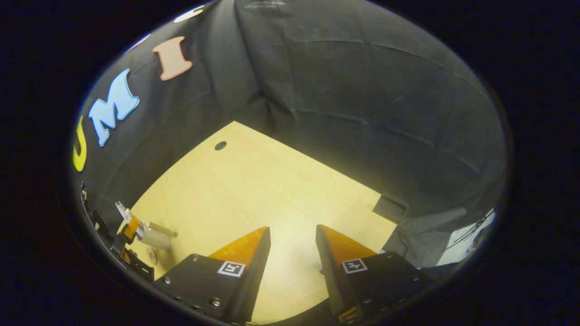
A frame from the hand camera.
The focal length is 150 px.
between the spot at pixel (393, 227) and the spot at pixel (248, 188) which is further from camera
the spot at pixel (248, 188)
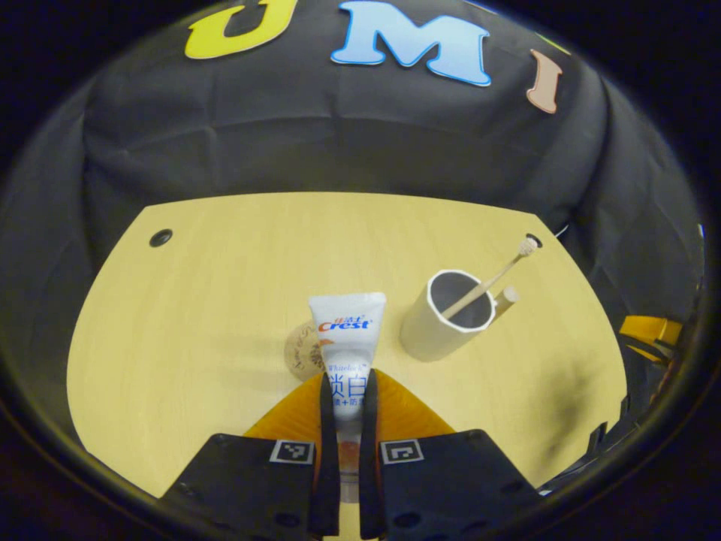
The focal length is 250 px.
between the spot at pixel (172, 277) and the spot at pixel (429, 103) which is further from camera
the spot at pixel (429, 103)
